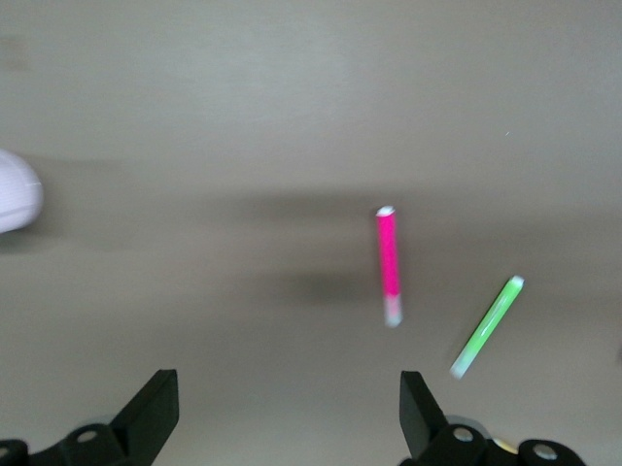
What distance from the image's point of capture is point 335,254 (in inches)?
15.70

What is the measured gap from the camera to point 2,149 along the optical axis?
0.354 m

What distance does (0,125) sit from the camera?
348 millimetres

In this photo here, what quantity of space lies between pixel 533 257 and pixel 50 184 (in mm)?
506

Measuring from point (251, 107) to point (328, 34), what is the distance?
96 mm

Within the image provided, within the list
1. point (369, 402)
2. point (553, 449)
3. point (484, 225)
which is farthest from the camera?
point (369, 402)

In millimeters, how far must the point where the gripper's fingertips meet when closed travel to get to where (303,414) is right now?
327

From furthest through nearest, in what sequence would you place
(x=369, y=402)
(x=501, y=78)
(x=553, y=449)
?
(x=369, y=402) > (x=501, y=78) > (x=553, y=449)

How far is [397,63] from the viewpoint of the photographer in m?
0.349

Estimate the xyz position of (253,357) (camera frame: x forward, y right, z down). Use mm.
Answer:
(429, -69, 138)

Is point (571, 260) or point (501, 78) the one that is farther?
point (571, 260)

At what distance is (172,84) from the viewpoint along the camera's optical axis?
1.131 ft

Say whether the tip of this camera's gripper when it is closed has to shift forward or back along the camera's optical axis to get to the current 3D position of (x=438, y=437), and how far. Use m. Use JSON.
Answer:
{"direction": "back", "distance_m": 0.059}

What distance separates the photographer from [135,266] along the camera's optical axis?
1.287 feet

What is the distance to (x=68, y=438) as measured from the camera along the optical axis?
4.08 inches

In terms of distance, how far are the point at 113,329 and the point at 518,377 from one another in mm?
476

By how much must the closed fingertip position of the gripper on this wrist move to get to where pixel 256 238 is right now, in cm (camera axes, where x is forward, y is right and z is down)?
(22.5, -4.9, -6.1)

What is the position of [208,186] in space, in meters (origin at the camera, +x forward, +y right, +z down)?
(0.372, -0.104, -0.050)

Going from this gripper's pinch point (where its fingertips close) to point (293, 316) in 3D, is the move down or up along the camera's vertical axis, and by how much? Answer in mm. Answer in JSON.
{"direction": "down", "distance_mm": 26}

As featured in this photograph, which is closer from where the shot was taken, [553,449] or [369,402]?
[553,449]

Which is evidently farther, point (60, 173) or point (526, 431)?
point (526, 431)

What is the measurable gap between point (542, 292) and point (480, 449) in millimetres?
390

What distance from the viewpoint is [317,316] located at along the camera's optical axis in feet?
1.372

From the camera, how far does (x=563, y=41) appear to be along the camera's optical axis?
0.351 metres

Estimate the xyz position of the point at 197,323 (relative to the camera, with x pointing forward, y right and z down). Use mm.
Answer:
(414, -128, 95)

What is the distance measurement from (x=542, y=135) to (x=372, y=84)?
180mm

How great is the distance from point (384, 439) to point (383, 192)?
0.313m
